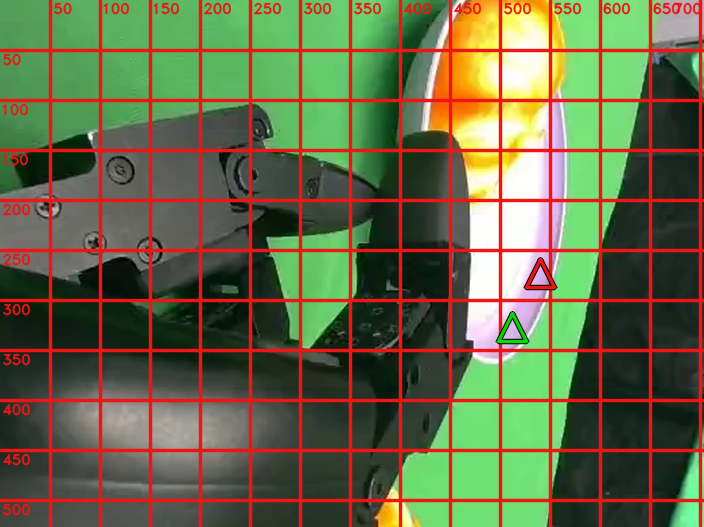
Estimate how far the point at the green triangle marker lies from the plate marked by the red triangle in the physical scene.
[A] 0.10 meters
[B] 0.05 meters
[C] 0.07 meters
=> B
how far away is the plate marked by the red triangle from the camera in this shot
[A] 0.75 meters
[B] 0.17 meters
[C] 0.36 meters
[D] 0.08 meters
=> C
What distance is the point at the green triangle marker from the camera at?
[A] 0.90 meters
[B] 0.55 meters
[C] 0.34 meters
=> C
